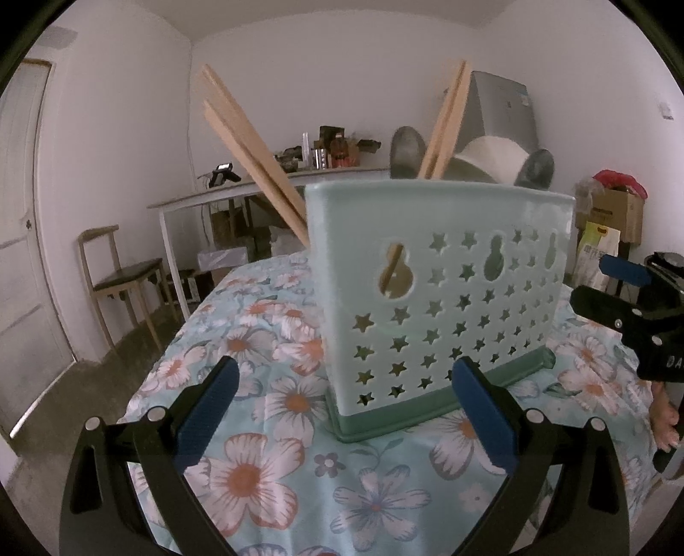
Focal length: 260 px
<question>Where along the depth axis is point x=177, y=323, counting from the camera?
[A] 1.498m
[B] 2.606m
[C] 4.535m</question>
<answer>[A] 1.498m</answer>
<question>Checking: how far is point x=177, y=323 from point x=275, y=452?
[A] 0.350m
[B] 1.743m
[C] 1.020m
[D] 0.597m</question>
<answer>[B] 1.743m</answer>
<question>Report the point-to-point distance between point x=261, y=488 and point x=498, y=120.
[A] 4.828m
[B] 2.361m</question>
<answer>[B] 2.361m</answer>
<question>camera to point x=257, y=232 distance pls
[A] 5.319m
[B] 8.663m
[C] 2.005m
[D] 3.266m</question>
<answer>[C] 2.005m</answer>
<question>How far away from the viewer does point x=498, y=120 sit?
[A] 1.483m
[B] 4.204m
[C] 2.099m
[D] 2.970m</question>
<answer>[A] 1.483m</answer>
<question>From where the camera stands, is point x=140, y=281 or point x=411, y=213 closer?
[A] point x=140, y=281
[B] point x=411, y=213</question>
<answer>[B] point x=411, y=213</answer>
